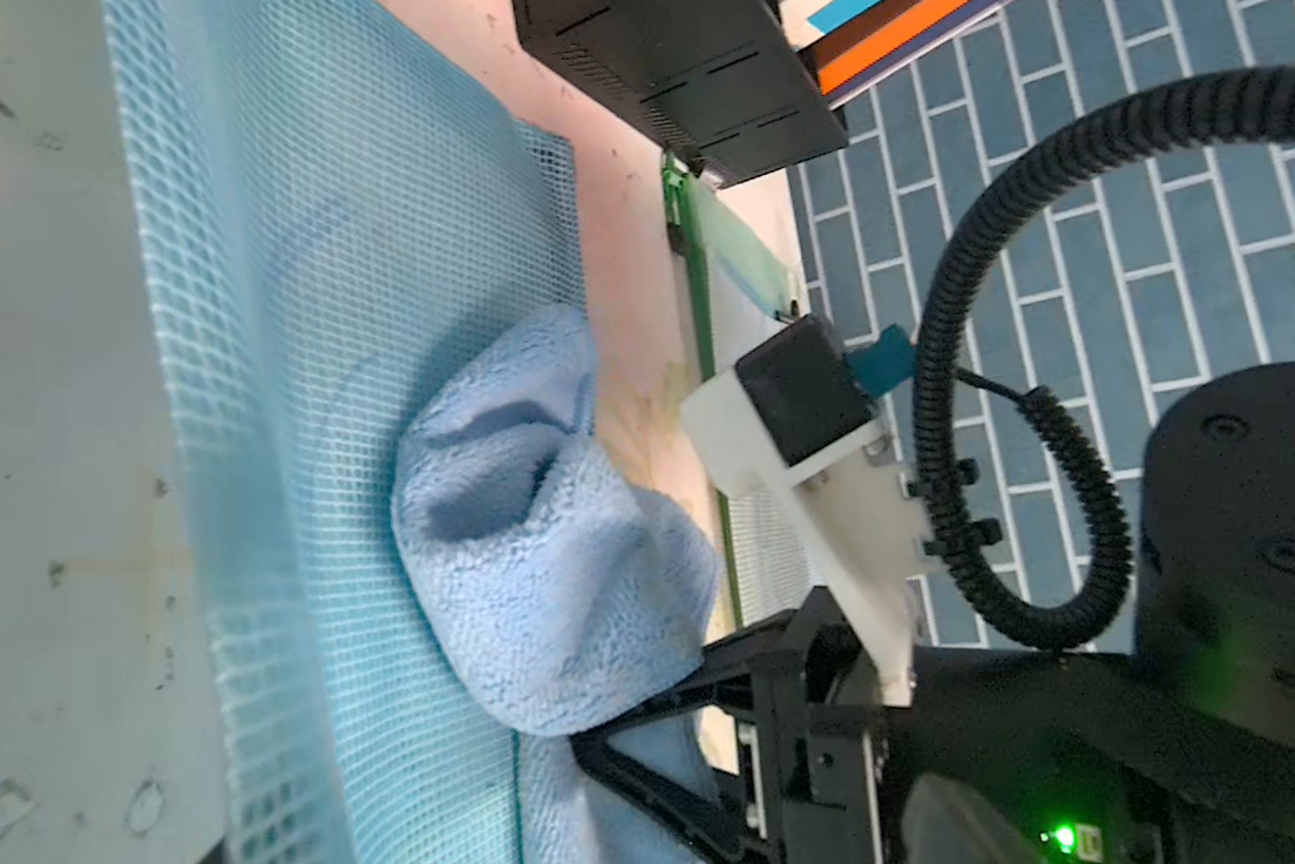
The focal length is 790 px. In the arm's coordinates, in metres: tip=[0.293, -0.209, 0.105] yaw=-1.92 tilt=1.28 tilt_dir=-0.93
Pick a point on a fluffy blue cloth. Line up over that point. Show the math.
Fluffy blue cloth: at (561, 566)
Going straight down, the gripper lands at: (124, 799)
Offset right in the image: about 0.078 m
Offset up in the image: about 0.048 m
Image right, in the arm's axes = (cos(yaw), sin(yaw)) = (cos(-1.92), sin(-1.92)) = (-0.342, -0.940)
Image up, in the arm's axes = (-sin(yaw), cos(yaw)) = (0.940, -0.342)
Move = offset right * image right + offset up * image up = 0.078 * (-0.342, -0.940) + 0.048 * (0.940, -0.342) = (0.018, -0.090) m
Target = tip + move = (0.293, -0.209) + (0.018, -0.090) = (0.311, -0.299) m
Length of the move = sqrt(0.018^2 + (-0.090)^2) = 0.092 m
Already lined up (within 0.02 m)? 0.092 >= 0.02, so no
